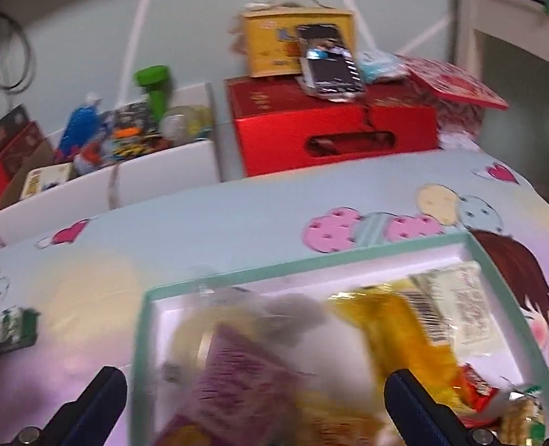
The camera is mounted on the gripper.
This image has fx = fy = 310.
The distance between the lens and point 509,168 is 0.37 m.
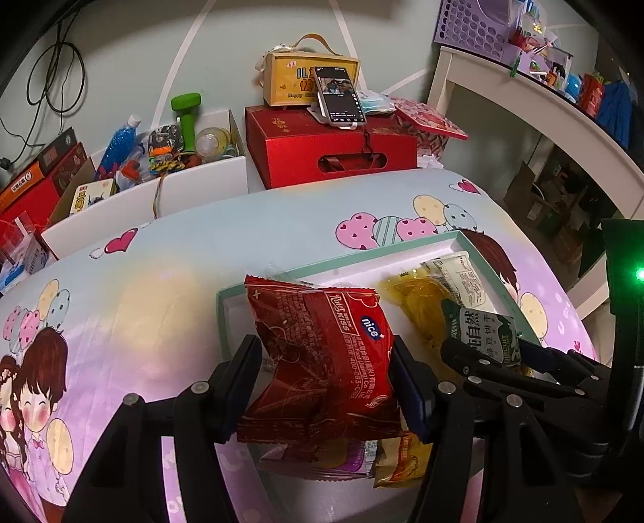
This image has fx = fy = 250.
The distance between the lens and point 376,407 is 0.08 m.
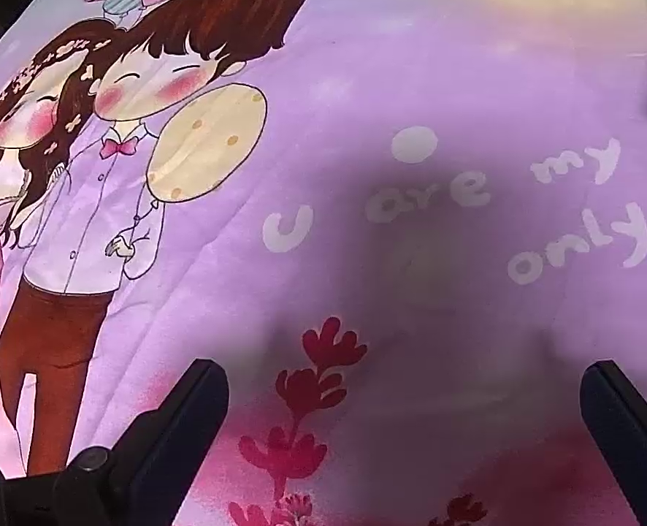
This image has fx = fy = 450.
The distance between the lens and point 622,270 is 0.14 m.
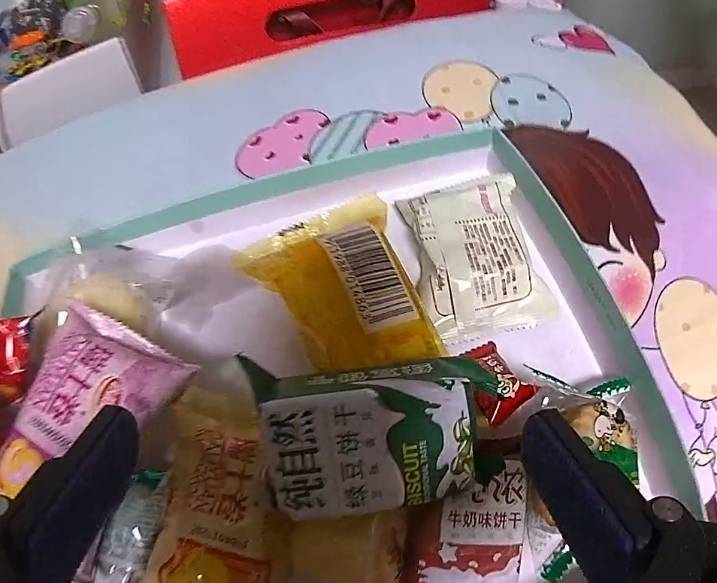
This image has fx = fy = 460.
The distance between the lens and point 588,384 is 0.19 m.
